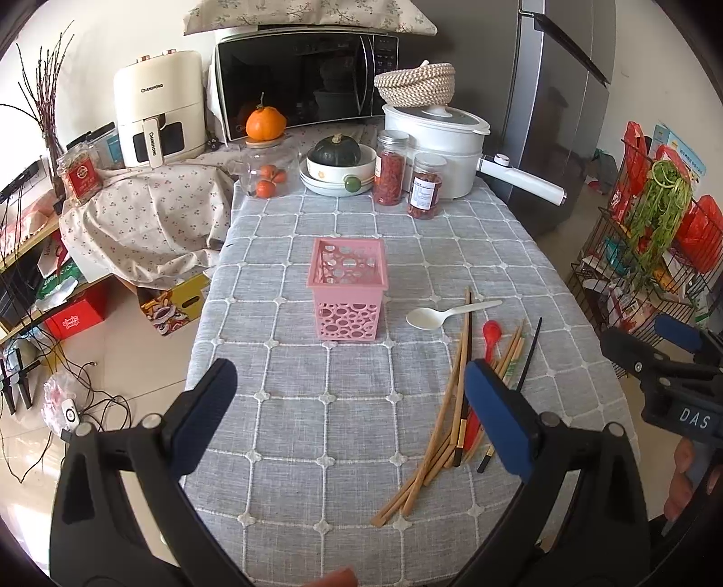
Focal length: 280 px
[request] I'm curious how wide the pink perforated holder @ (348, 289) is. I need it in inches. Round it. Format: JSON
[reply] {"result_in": 3}
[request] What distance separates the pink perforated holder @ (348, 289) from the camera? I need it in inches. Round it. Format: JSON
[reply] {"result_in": 10}
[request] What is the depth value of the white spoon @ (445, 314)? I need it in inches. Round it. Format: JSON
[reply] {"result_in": 13}
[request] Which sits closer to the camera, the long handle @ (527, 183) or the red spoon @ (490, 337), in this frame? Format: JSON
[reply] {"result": "red spoon"}
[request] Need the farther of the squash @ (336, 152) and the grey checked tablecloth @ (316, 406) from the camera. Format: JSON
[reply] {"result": "squash"}
